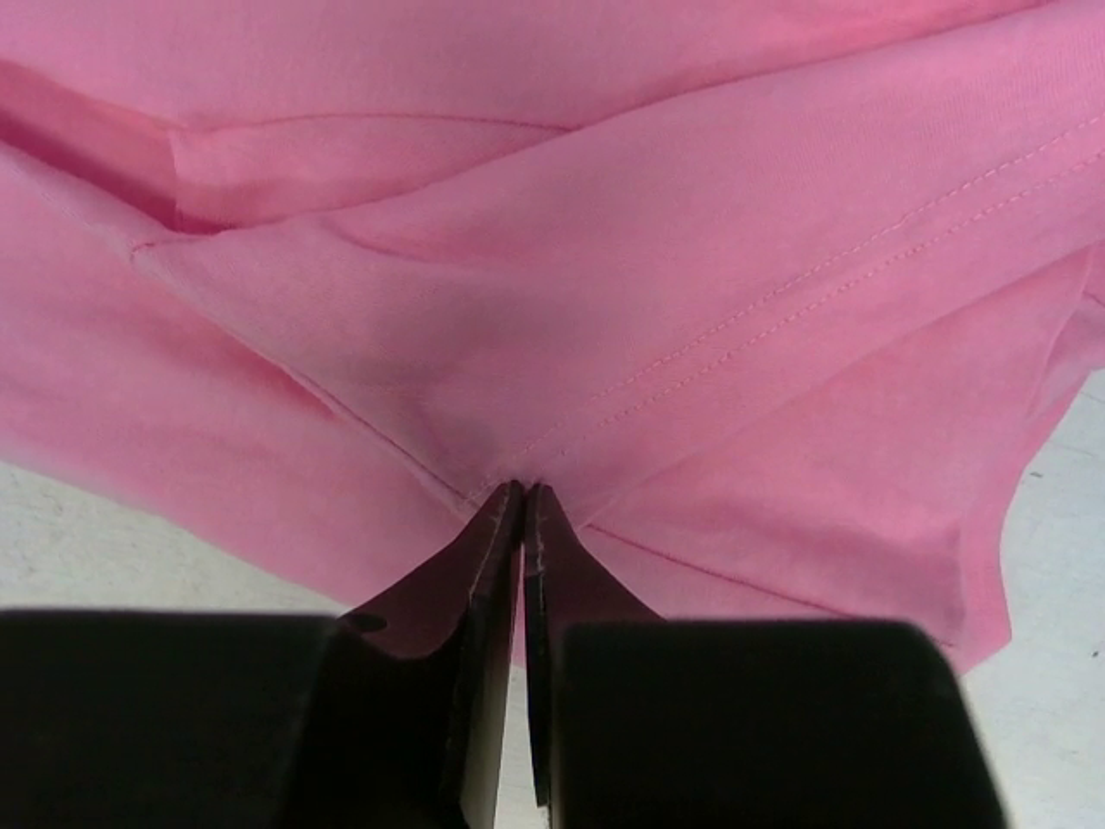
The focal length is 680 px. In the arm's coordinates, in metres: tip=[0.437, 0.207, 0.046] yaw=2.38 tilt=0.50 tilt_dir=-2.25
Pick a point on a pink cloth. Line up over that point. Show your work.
Pink cloth: pixel (738, 272)
Going straight down, the gripper lands at: (528, 476)
Error right in the picture ≈ 0.044 m
Error up in the picture ≈ 0.048 m
Picture right, in the arm's axes = (cos(yaw), sin(yaw)) = (cos(2.38), sin(2.38)) = (-0.724, 0.690)
Picture up, in the arm's axes = (-sin(yaw), cos(yaw)) = (-0.690, -0.724)
Move = error right × picture right + error up × picture up = 0.044 × (-0.724, 0.690) + 0.048 × (-0.690, -0.724) = (-0.065, -0.004) m
Target = tip + move = (0.437, 0.207) + (-0.065, -0.004) = (0.372, 0.203) m
Length of the move = √((-0.065)² + (-0.004)²) = 0.065 m
Already lined up (within 0.02 m)? 0.065 ≥ 0.02, so no
